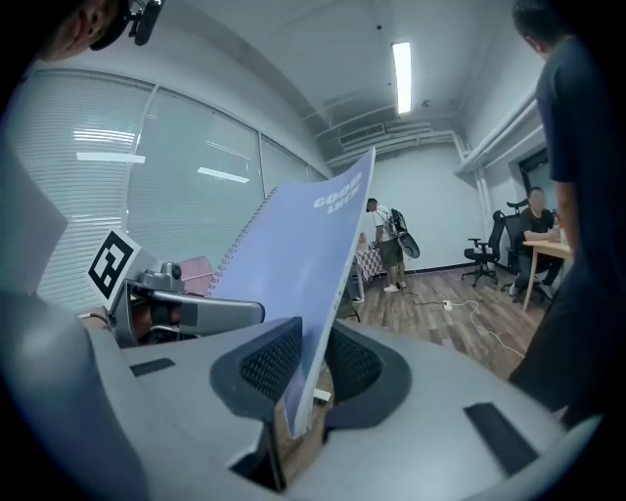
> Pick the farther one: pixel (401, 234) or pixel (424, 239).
pixel (424, 239)
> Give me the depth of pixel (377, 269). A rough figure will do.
2.4 metres
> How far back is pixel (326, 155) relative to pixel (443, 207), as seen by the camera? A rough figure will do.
0.7 metres
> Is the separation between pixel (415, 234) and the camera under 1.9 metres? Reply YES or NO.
NO
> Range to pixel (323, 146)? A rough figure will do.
2.9 metres
